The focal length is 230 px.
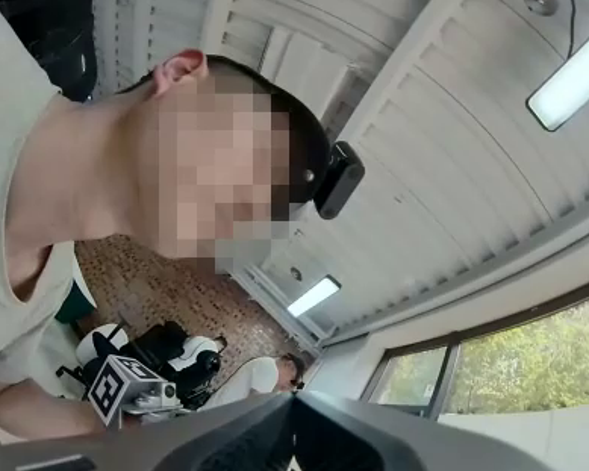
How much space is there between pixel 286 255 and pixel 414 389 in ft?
7.167

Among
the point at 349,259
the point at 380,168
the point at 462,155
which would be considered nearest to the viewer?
the point at 462,155

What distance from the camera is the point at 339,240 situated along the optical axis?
239.3cm

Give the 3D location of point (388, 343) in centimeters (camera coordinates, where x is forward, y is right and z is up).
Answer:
(235.1, 111.0, -121.6)

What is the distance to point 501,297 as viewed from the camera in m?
1.311

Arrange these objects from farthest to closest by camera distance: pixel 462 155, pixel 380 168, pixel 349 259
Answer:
pixel 349 259
pixel 380 168
pixel 462 155

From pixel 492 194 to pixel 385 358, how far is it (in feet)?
6.570

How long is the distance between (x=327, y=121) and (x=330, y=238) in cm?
115.5

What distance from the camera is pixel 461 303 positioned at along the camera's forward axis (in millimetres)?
1568

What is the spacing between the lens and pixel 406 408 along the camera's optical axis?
1386mm

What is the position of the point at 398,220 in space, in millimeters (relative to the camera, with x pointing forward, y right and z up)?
(1863, 878, 146)

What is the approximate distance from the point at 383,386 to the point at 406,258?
136.0cm

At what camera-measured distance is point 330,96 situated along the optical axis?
1.658m

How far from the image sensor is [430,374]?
157.5cm

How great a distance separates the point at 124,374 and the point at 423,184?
1891mm

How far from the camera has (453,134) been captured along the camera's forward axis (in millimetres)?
1302

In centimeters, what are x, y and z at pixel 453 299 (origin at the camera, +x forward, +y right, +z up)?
(164.2, 133.6, -48.2)

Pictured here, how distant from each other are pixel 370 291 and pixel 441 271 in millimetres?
864

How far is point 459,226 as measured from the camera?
1.539m

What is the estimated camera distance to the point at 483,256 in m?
1.495

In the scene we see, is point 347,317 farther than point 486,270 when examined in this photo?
Yes

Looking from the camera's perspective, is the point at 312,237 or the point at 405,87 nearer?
the point at 405,87

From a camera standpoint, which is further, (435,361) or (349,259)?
(349,259)
